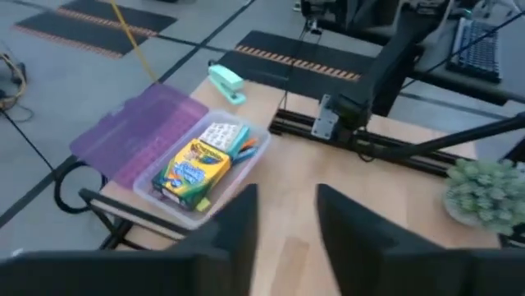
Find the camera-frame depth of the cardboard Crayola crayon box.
39.9 cm

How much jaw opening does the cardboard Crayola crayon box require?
10.2 cm

